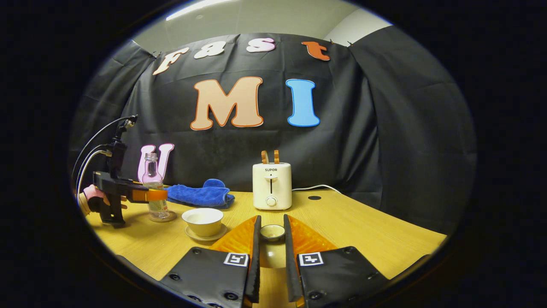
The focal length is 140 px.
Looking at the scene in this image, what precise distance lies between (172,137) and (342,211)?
887 mm

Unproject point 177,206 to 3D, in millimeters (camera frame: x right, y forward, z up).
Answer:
(-349, 376, -200)

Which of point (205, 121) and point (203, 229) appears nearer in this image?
point (203, 229)

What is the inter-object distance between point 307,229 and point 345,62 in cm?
110.8

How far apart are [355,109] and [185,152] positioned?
95.9 cm

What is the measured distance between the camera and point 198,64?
0.619 m

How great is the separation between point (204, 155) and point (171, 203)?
0.342 m

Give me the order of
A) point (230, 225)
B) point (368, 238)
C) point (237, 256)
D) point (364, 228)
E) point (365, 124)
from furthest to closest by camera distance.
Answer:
point (365, 124) → point (230, 225) → point (364, 228) → point (368, 238) → point (237, 256)

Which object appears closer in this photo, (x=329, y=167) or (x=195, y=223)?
(x=195, y=223)

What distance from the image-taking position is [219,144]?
25.89 inches

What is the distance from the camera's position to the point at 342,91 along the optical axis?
63.5 cm

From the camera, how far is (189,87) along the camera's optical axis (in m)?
0.613

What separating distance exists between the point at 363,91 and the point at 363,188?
0.633 meters

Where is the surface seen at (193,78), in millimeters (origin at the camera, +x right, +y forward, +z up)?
(-501, 616, 555)

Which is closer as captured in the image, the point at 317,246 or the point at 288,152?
the point at 317,246

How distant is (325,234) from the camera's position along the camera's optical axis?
241mm

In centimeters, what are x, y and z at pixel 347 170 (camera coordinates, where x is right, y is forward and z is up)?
(36.7, 62.4, -7.5)

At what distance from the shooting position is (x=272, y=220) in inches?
13.68

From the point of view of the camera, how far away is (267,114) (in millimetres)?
659

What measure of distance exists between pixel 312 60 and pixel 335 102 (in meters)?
0.409

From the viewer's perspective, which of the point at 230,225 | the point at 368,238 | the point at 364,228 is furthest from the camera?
the point at 230,225

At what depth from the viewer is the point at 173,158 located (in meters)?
0.627

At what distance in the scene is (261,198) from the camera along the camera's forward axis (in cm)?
42.0
